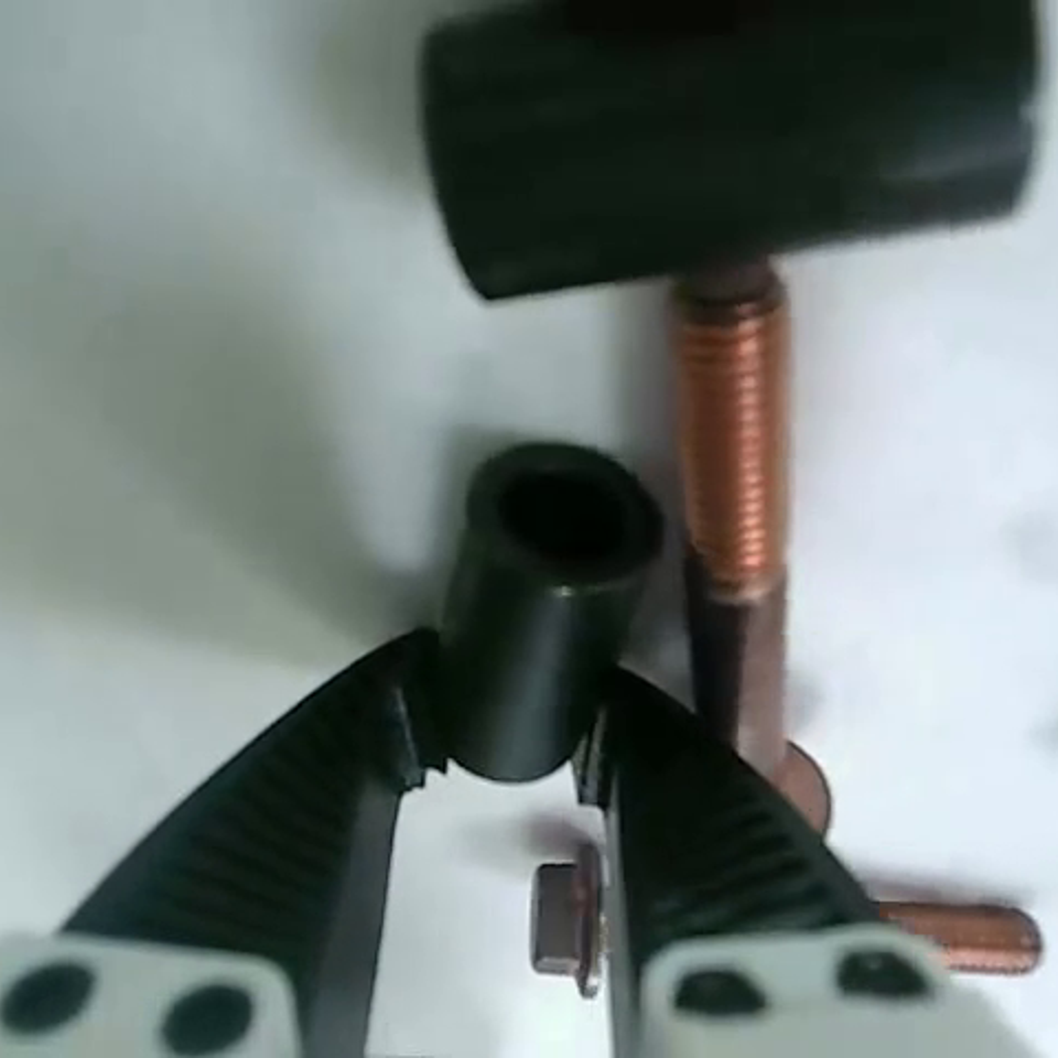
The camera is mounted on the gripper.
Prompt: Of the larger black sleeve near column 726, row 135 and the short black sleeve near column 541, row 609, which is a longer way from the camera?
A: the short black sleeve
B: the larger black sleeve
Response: A: the short black sleeve

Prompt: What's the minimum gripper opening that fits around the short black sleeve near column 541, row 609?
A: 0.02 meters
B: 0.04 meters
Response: A: 0.02 meters

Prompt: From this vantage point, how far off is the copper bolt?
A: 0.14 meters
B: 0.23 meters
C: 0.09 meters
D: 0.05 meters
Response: C: 0.09 meters

